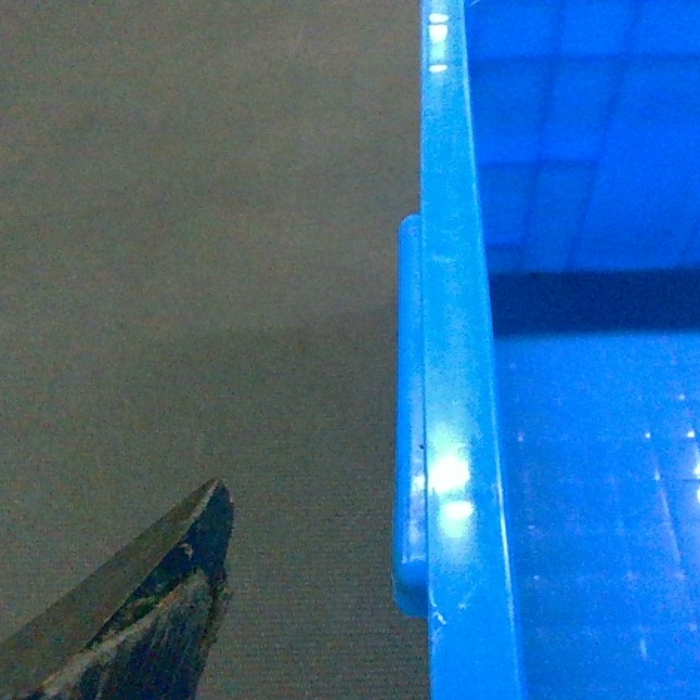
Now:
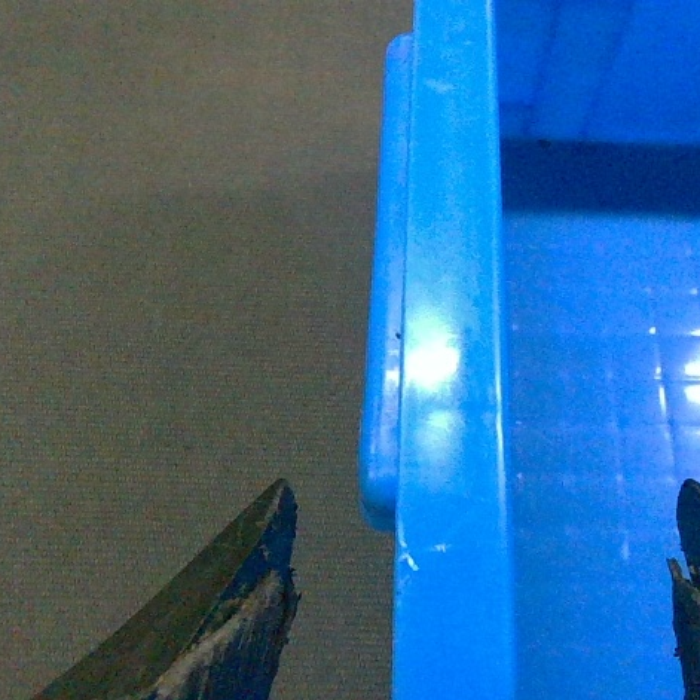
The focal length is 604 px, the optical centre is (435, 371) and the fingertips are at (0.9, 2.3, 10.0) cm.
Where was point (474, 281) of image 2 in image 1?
[476, 403]
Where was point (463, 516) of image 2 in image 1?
[478, 581]
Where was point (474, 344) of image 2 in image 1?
[480, 450]
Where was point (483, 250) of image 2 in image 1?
[482, 379]
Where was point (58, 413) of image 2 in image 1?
[107, 538]
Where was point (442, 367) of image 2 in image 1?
[456, 469]
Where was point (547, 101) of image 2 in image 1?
[534, 242]
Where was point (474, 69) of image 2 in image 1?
[468, 245]
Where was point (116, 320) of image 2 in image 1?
[162, 449]
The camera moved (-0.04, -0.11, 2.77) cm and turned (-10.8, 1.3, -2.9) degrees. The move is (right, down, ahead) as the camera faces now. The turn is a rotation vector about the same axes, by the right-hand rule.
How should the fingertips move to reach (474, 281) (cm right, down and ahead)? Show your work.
Match in image 1: (476, 403)
Lens distortion: small, but the parallax is too slight for a reliable depth
Depth by eye ~ 8.6 cm
Right of the camera = (x - centre x) * depth / focal length = (474 - 435) * 8.6 / 604 = 0.6 cm
Down from the camera = (y - centre y) * depth / focal length = (281 - 371) * 8.6 / 604 = -1.3 cm
Offset = (right, down, depth) - fingertips = (0.6, -1.3, 8.6) - (0.9, 2.3, 10.0) = (-0.3, -3.6, -1.4) cm
Would the fingertips close on that exact spot? no
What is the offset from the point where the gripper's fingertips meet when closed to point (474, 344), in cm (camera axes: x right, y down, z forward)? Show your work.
Match in image 1: (480, 450)
Lens distortion: small
Without the rotation = (480, 450) rotated by (10.8, -1.3, 2.9) degrees = (465, 337)
Disparity in x = 465 - 474 = -9 px, too small to triangulate
Depth by eye ~ 8.3 cm
Right of the camera = (x - centre x) * depth / focal length = (474 - 435) * 8.3 / 604 = 0.5 cm
Down from the camera = (y - centre y) * depth / focal length = (344 - 371) * 8.3 / 604 = -0.4 cm
Offset = (right, down, depth) - fingertips = (0.5, -0.4, 8.3) - (0.9, 2.3, 10.0) = (-0.4, -2.7, -1.7) cm
Would the fingertips close on that exact spot? no
